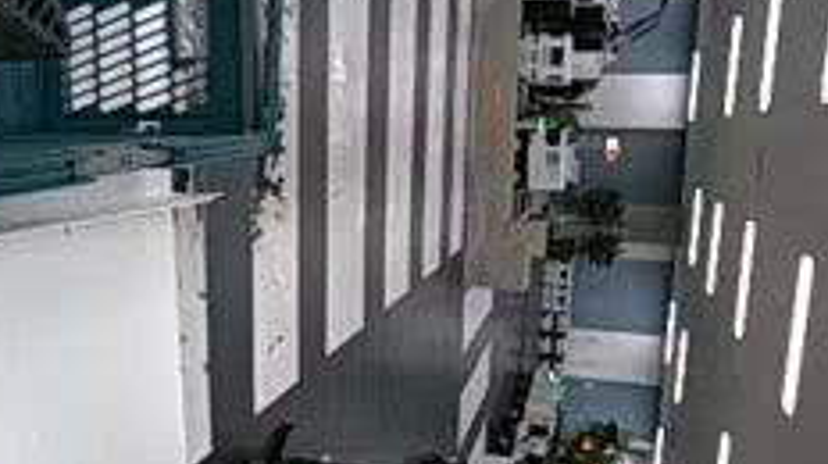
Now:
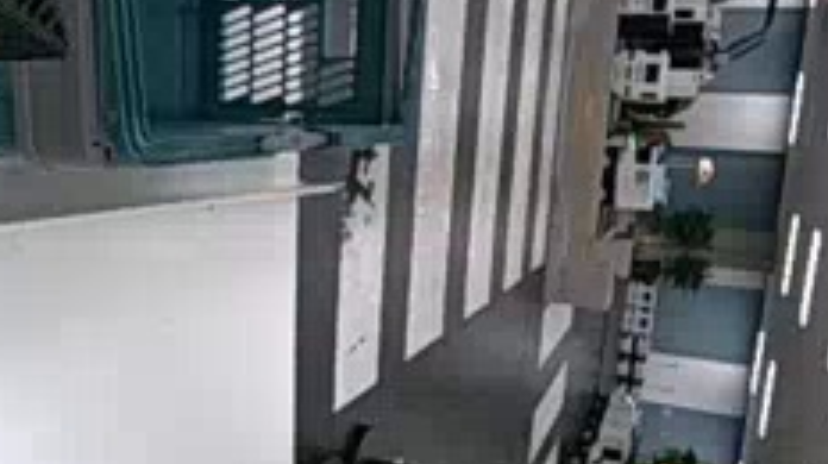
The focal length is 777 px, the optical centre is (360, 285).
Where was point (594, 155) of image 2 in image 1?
[505, 139]
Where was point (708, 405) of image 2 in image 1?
[626, 375]
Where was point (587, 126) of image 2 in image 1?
[497, 111]
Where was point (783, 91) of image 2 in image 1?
[681, 69]
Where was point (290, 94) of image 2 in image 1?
[142, 101]
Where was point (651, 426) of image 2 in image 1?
[575, 400]
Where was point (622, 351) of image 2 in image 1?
[543, 329]
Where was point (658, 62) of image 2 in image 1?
[562, 45]
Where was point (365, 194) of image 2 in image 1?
[275, 190]
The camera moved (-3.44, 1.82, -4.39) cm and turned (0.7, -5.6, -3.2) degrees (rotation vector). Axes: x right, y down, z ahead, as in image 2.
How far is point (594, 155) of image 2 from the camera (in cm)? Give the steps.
Match in image 1: (505, 139)
Lens distortion: small
Without the rotation = (505, 139) rotated by (-0.7, 5.6, 3.2) degrees = (593, 156)
Shift in x = 593 - 594 = -1 px, too small to triangulate
Depth by eye ≈ 739.0 cm
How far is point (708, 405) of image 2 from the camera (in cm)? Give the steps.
Match in image 1: (626, 375)
Lens distortion: small
Without the rotation = (626, 375) rotated by (-0.7, 5.6, 3.2) degrees = (709, 406)
Shift in x = 709 - 708 = 1 px, too small to triangulate
Depth by eye ≈ 1402.3 cm
